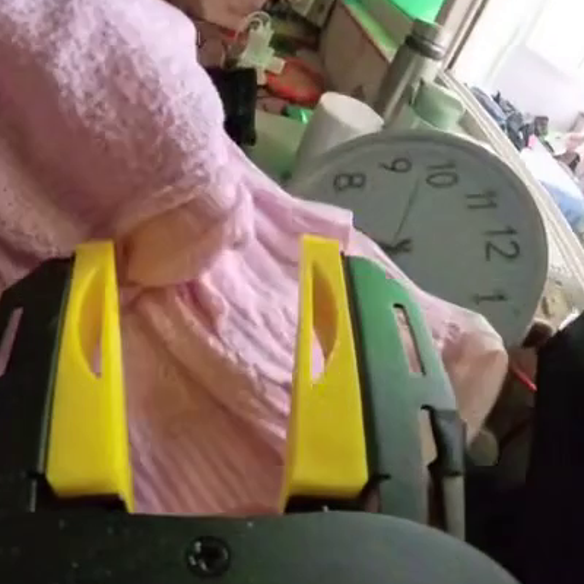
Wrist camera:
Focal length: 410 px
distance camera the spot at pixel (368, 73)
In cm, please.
~124.3cm
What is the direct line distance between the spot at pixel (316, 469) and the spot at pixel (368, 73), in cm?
~141.5cm
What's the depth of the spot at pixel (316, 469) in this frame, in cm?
~6.7cm
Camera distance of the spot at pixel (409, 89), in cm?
~79.1cm
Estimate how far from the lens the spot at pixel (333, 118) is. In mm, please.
~711mm
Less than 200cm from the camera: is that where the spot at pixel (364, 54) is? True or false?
true
